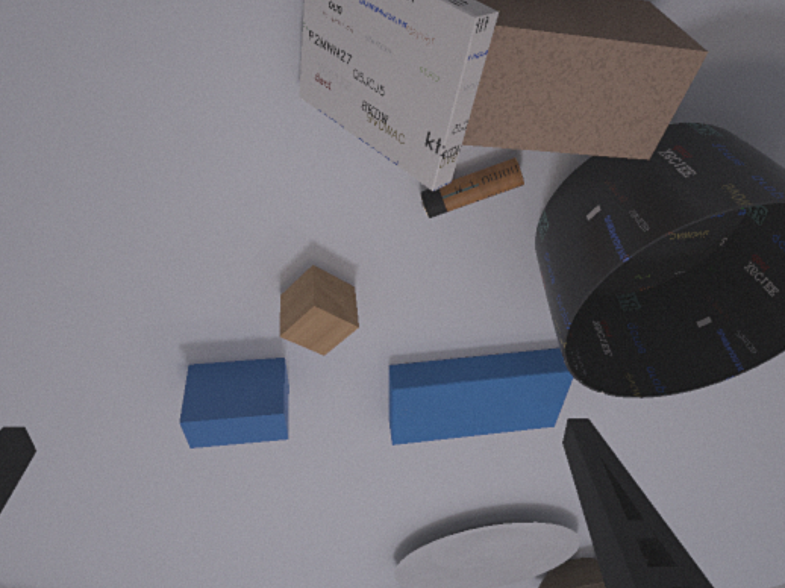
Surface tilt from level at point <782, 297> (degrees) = 84
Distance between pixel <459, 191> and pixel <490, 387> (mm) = 167
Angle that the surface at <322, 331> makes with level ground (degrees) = 0
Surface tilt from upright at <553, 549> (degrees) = 74
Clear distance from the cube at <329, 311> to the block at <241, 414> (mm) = 47
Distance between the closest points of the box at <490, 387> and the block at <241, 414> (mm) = 69
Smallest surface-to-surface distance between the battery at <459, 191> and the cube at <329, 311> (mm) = 69
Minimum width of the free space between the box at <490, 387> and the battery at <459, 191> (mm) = 136
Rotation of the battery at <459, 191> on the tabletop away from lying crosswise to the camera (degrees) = 20
